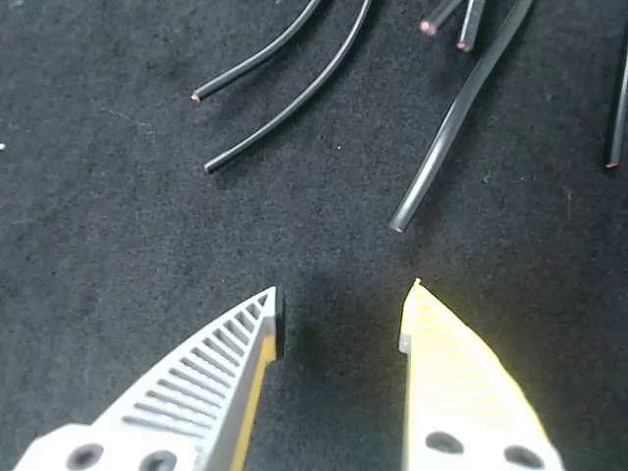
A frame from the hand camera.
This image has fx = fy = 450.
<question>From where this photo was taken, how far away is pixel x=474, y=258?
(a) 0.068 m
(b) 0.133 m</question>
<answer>b</answer>
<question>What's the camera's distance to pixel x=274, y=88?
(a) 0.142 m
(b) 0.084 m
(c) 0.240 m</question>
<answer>a</answer>
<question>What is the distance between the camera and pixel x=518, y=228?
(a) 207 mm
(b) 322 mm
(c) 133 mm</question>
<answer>c</answer>
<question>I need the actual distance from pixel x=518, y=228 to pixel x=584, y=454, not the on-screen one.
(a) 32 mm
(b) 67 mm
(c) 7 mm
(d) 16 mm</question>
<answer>b</answer>
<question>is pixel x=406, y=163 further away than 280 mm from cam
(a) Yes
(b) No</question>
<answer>b</answer>
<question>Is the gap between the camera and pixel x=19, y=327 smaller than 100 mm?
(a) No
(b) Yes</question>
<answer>a</answer>
